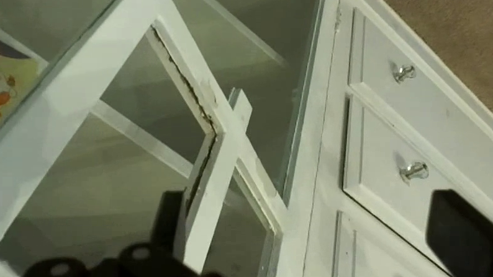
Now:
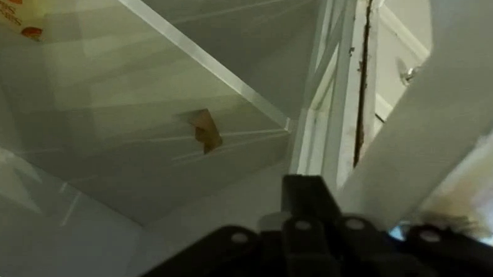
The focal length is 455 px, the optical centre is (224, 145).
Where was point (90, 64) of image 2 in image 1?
[71, 173]
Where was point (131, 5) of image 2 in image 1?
[110, 120]
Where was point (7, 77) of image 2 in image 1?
out of view
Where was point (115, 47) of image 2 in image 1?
[96, 158]
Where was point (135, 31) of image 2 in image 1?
[116, 144]
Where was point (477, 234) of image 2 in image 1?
moved
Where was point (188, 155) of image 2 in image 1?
hidden
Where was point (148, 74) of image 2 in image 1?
[130, 184]
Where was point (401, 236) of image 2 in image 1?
on the gripper
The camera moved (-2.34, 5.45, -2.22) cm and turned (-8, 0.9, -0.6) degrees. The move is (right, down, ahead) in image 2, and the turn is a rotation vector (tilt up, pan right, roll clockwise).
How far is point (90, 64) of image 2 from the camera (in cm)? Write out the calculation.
Same point in image 1: (71, 173)
Lens distortion: small
Without the rotation = (71, 173) rotated by (8, -0.9, 0.6) degrees = (63, 108)
Parallax in y = 108 - 64 = 44 px
Pixels from centre = 108 - 145 = -37 px
Depth = (focal length * move down - pixels from centre * move ahead) / parallax = (455 * 5.45 - (-37) * (-2.22)) / 44 = (2479.75 - 82.14) / 44 = 2397.61 / 44 = 54.5 cm
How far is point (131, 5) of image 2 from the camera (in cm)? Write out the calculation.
Same point in image 1: (110, 120)
Lens distortion: small
Without the rotation = (110, 120) rotated by (8, -0.9, 0.6) degrees = (101, 54)
Parallax in y = 54 - 5 = 49 px
Pixels from centre = 54 - 145 = -91 px
Depth = (focal length * move down - pixels from centre * move ahead) / parallax = (455 * 5.45 - (-91) * (-2.22)) / 49 = (2479.75 - 202.02) / 49 = 2277.73 / 49 = 46.5 cm
